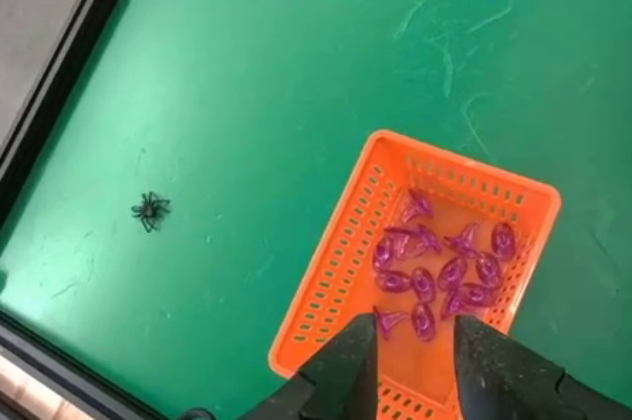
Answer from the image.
<question>How far the fingers are from the spider at (151, 209)? In centimeters, please. Leave out the unit.</question>
<answer>32.4</answer>
<question>In order to align with the orange tray at (476, 193), should the arm translate left or right?</question>
<answer>right</answer>
<question>How far is the orange tray at (476, 193) in front of your fingers, counting only the gripper's forward direction? In centimeters, please. Leave out the unit.</question>
<answer>17.4</answer>
